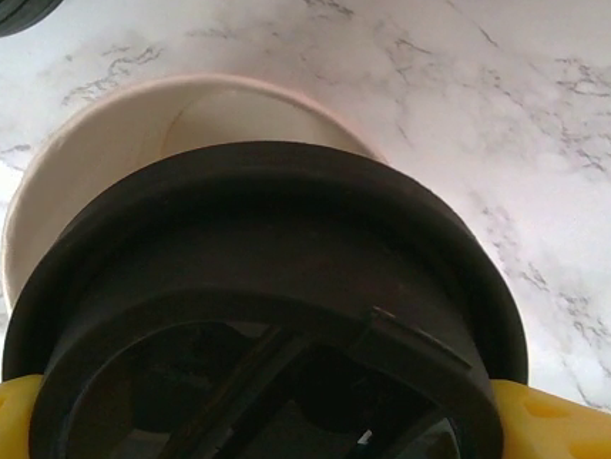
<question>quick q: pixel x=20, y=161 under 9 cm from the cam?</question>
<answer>no</answer>
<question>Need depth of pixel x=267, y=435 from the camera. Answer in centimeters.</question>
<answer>8.0 cm</answer>
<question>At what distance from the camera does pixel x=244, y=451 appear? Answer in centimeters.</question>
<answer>8.1 cm</answer>
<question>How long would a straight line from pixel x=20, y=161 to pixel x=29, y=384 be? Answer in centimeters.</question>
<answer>15.4 cm</answer>
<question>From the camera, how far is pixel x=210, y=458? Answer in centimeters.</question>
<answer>8.1 cm</answer>
